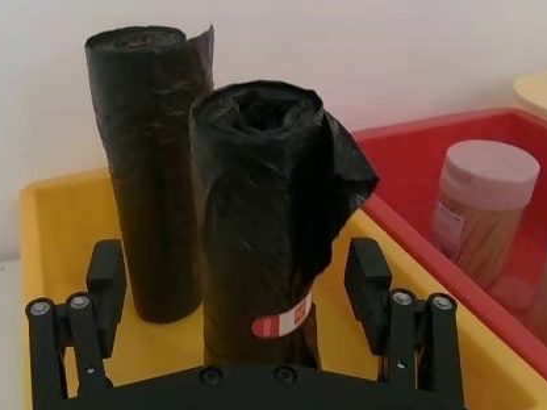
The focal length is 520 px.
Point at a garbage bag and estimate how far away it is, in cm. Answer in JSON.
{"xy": [251, 197], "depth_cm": 15.3}
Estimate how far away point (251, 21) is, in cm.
34.8
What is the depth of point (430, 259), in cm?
25.1
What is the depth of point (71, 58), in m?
0.317
